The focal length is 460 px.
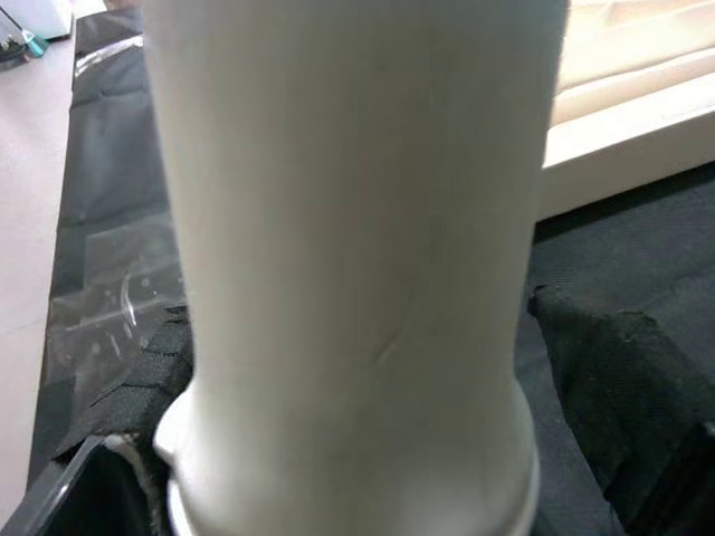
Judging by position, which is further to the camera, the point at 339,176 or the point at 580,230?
the point at 580,230

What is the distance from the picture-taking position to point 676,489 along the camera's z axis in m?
0.061

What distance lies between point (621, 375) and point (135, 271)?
0.720 ft

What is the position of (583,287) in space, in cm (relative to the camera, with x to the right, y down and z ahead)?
(9.3, 0.8, 19.3)

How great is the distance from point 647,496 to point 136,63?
1.720ft

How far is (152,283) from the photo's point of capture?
21.9 centimetres

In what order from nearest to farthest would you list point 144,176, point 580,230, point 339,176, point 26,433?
1. point 339,176
2. point 26,433
3. point 580,230
4. point 144,176

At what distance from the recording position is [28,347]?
19.8 cm

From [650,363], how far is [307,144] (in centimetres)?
5.8

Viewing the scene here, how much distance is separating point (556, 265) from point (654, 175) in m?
0.075

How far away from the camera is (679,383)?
6.2 cm

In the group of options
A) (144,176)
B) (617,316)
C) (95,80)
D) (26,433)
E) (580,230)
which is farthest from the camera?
(95,80)

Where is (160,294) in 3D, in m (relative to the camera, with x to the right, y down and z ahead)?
(-0.096, 0.012, 0.213)

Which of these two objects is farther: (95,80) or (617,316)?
(95,80)

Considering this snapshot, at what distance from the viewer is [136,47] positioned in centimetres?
48.3

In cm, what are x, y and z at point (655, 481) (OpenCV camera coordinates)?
(4.0, 3.0, 6.3)

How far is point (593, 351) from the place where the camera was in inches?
3.05

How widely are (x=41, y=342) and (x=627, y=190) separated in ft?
0.931

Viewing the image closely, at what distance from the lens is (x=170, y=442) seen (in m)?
0.064

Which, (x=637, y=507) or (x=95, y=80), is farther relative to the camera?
(x=95, y=80)

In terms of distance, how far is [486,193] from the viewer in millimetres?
52

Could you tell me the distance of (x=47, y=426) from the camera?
0.554 feet
